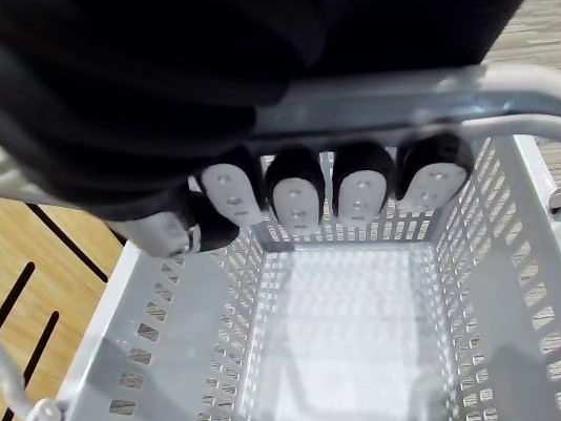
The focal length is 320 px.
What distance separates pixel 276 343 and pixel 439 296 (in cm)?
18.2

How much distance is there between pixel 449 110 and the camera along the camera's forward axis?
0.225 feet

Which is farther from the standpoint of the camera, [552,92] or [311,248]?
[311,248]

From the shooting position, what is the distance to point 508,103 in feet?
0.218

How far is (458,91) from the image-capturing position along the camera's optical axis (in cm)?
6.6

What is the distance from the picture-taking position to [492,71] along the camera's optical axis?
0.216 feet

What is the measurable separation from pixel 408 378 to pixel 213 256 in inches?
8.61

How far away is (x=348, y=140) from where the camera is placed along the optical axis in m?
0.077

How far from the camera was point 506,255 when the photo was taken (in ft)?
0.636

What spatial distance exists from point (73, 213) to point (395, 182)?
71.2cm

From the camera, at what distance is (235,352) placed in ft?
1.031

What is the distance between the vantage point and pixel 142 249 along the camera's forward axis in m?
0.093

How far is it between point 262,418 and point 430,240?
0.861 feet

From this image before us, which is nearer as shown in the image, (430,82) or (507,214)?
(430,82)

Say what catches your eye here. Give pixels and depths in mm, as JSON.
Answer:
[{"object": "basket", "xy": [345, 318], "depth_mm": 339}]

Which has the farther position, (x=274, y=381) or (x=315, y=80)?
(x=274, y=381)

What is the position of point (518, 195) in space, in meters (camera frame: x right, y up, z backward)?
(0.144, 0.009, -0.187)

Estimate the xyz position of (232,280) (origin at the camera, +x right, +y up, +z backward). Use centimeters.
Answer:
(-4.8, -7.2, -32.6)
